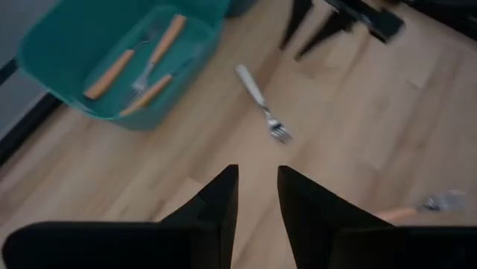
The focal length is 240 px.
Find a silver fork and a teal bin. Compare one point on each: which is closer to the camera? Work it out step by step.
Silver fork: pixel (279, 131), depth ≈ 41.7 cm
Teal bin: pixel (77, 41), depth ≈ 36.6 cm
Depths: 36.6 < 41.7
Closer: teal bin
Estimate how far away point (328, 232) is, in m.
0.060
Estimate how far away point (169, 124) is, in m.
0.410
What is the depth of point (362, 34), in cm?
48.0
